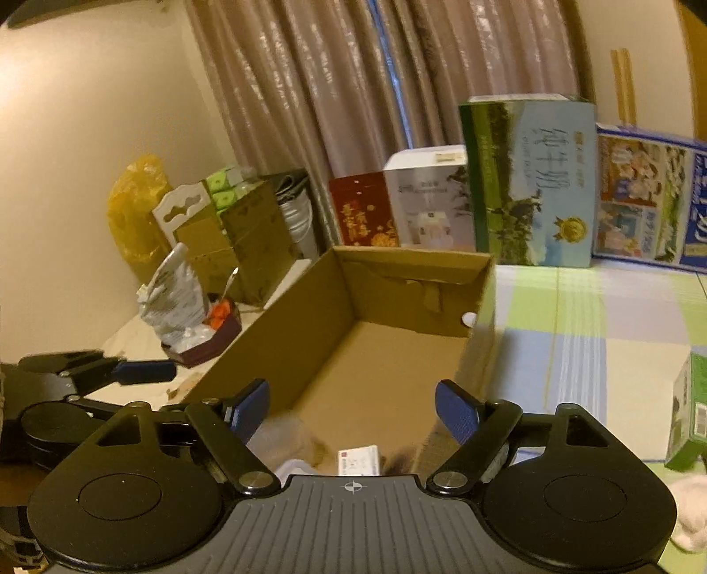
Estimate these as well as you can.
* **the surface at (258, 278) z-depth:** 123.4 cm
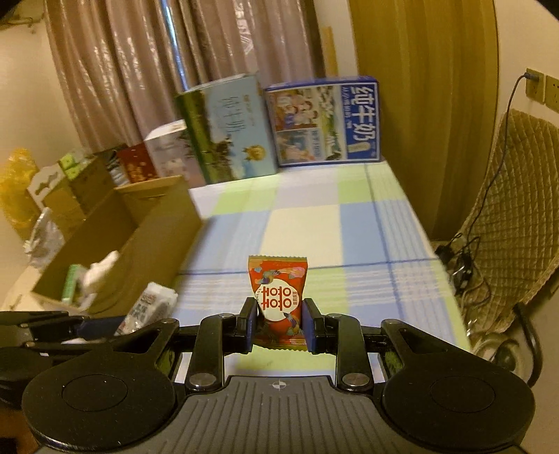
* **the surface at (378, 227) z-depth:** 46.8 cm
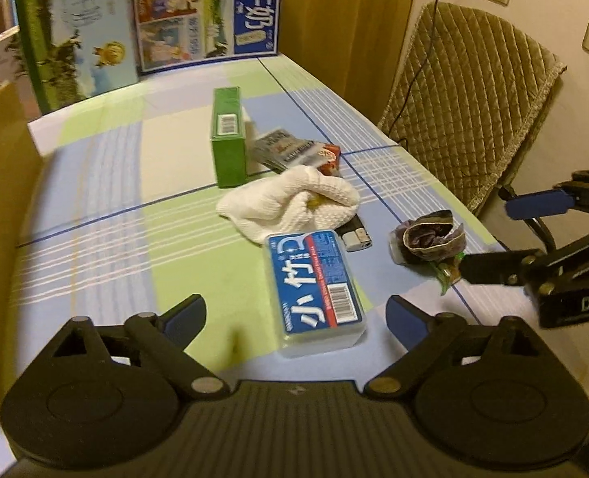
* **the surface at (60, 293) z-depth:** 19.9 cm
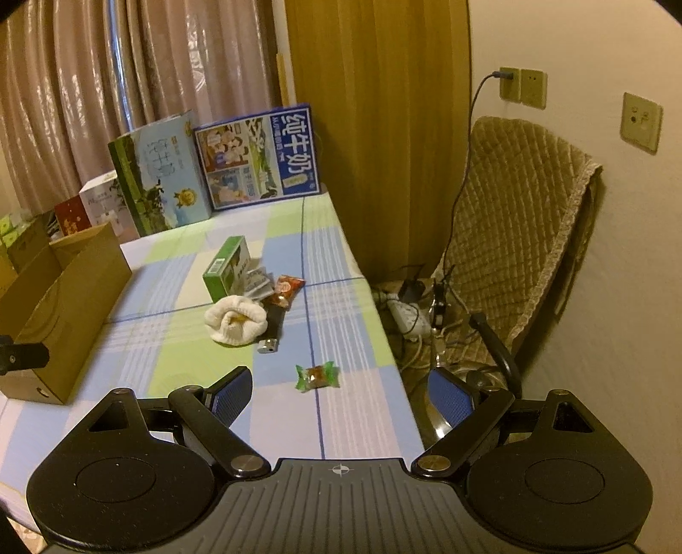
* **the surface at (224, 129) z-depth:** 63.2 cm
